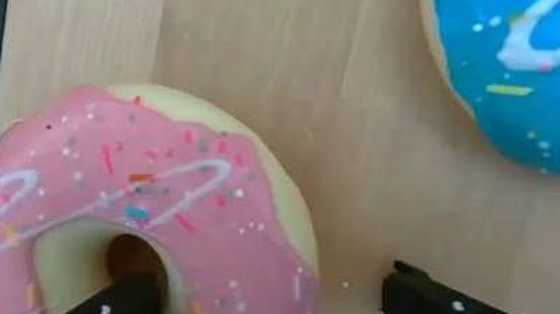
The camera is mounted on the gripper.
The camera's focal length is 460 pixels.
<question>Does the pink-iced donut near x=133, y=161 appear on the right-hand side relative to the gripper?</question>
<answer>No</answer>
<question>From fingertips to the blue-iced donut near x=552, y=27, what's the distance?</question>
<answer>72 millimetres</answer>
